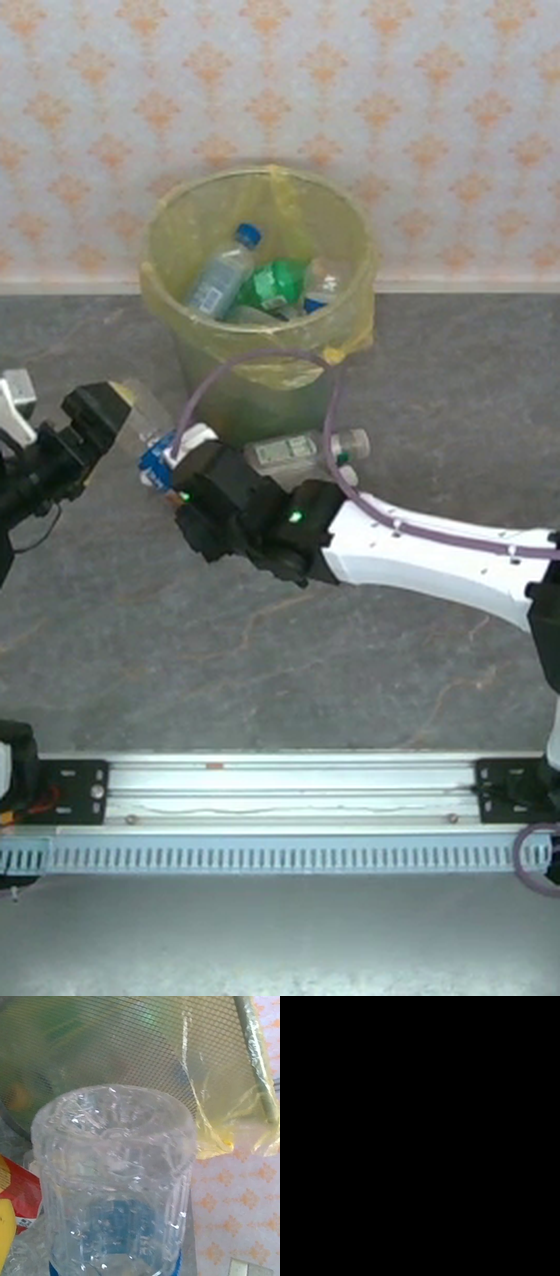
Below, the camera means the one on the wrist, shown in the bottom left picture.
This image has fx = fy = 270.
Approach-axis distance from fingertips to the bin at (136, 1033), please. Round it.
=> 0.15 meters
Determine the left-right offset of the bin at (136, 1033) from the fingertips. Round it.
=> left 0.01 meters
